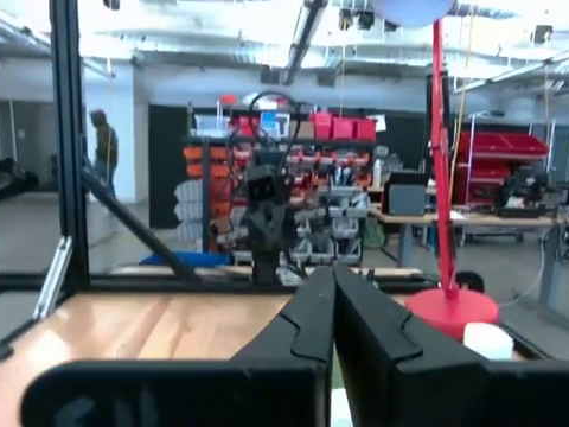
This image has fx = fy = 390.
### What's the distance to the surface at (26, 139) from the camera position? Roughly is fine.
around 4.6 m

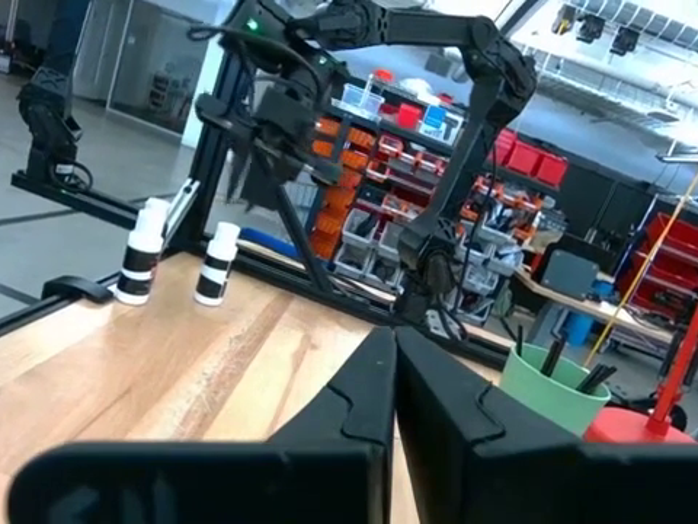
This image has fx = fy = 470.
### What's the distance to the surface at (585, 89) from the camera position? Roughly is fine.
around 4.3 m

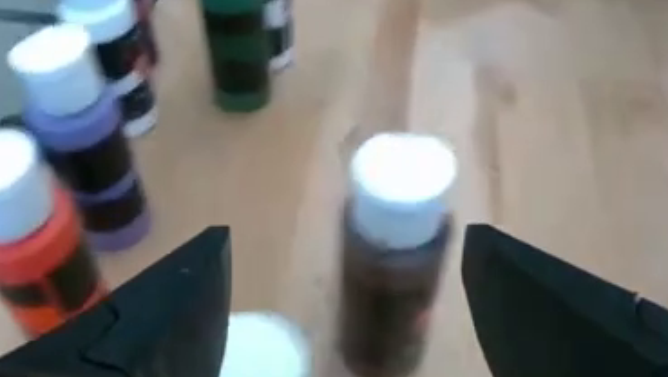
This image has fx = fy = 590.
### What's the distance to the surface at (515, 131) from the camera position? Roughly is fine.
around 0.3 m

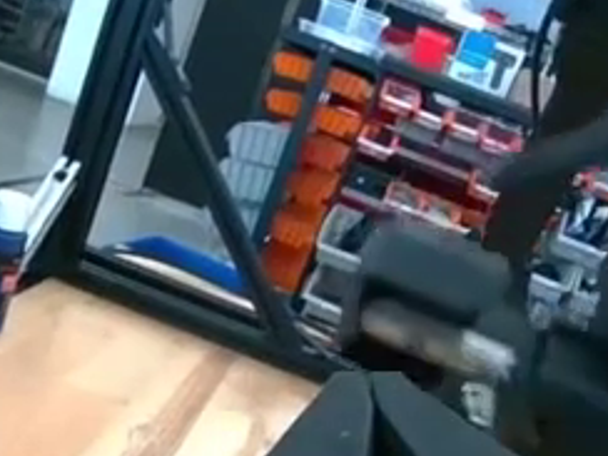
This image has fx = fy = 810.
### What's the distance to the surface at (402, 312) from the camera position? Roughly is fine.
around 0.2 m

